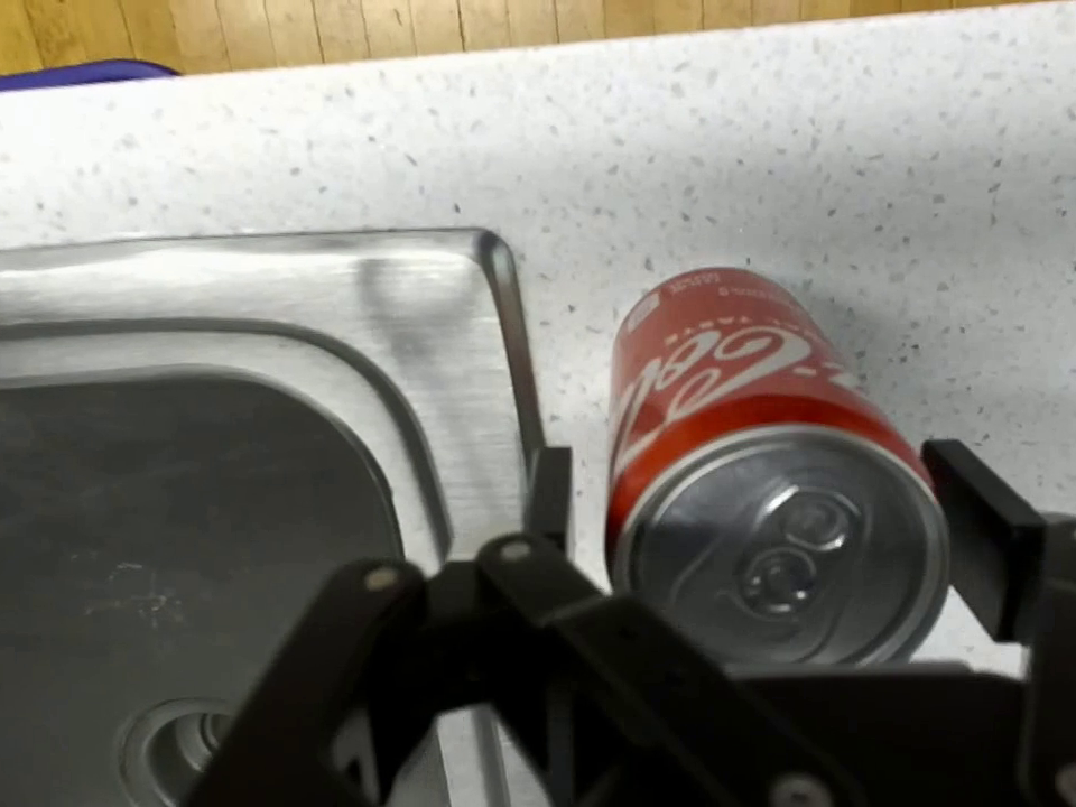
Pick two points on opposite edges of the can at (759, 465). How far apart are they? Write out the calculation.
Actual span ≈ 5.2 cm
Opposite edges: (611, 465), (921, 465)
Span in pixels = 921 − 611 = 310 px
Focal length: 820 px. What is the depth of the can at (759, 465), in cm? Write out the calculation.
Depth = focal length × actual span ÷ span in pixels = 820 × 5.2 ÷ 310 = 13.8 cm
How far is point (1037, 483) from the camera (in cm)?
24.0
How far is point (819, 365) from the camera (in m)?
0.151
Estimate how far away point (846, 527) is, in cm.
13.6
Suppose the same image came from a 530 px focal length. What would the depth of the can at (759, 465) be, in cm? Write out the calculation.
Depth = focal length × actual span ÷ span in pixels = 530 × 5.2 ÷ 310 = 8.9 cm
